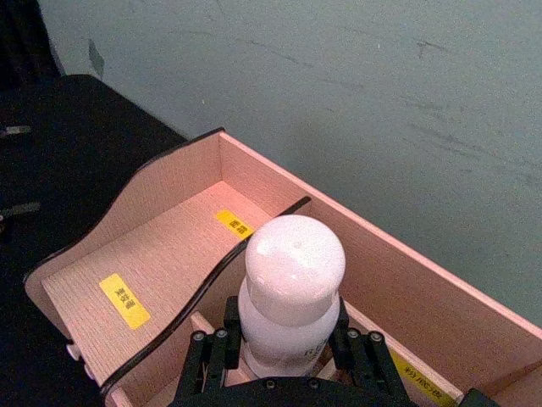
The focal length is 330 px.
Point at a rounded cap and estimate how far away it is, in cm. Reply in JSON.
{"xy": [294, 259], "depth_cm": 10.7}
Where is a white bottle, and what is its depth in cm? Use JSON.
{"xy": [289, 296], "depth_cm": 10.6}
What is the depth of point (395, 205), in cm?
31.9
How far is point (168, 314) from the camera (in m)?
0.226
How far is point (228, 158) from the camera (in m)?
0.301
